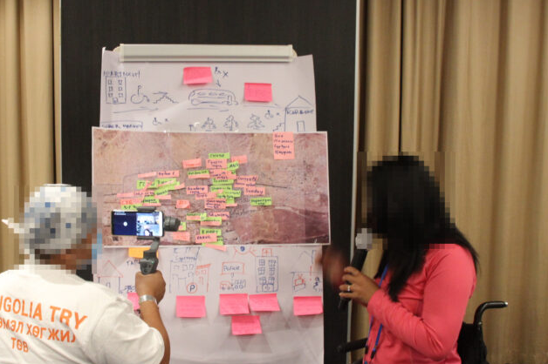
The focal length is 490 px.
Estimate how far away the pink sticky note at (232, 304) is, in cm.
189.0
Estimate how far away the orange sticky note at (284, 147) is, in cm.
188.8
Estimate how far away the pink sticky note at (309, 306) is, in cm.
190.8
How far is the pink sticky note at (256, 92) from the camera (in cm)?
189.0
